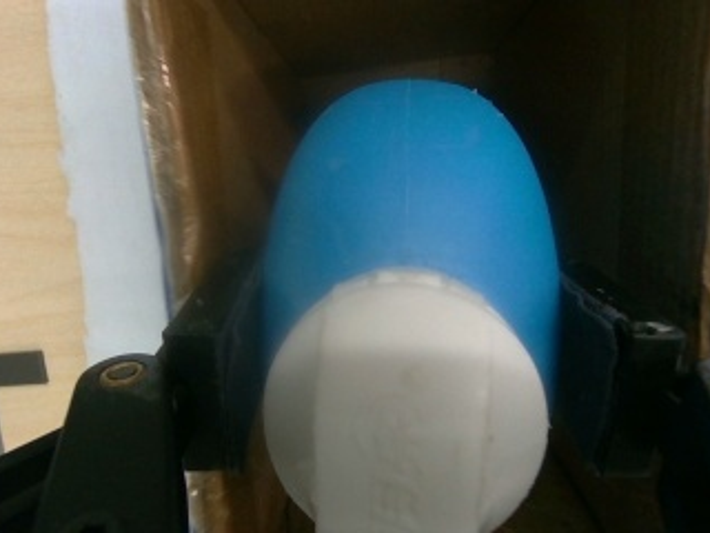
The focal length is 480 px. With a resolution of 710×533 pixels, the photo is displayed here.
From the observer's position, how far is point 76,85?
0.25 m

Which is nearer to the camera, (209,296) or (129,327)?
(209,296)

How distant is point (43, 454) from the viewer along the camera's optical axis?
0.07 m

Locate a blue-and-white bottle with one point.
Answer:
[411, 276]

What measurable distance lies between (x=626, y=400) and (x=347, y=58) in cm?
17.9

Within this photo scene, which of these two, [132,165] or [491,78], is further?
[132,165]

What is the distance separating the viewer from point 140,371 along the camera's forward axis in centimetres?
7.0

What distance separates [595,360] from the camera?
0.08 metres

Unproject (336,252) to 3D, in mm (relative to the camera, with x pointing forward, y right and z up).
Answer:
(77, -3, 2)

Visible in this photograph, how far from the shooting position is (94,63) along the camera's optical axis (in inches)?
9.78

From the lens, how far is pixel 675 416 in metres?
0.07

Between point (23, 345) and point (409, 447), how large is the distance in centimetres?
31.0

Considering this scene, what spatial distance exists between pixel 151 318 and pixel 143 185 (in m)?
0.07

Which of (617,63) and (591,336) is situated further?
(617,63)

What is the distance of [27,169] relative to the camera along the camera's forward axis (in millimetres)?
271

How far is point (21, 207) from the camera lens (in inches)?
10.84

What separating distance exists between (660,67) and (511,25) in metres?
0.10

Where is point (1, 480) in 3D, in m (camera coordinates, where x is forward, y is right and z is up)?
(0.063, -0.047, -0.029)
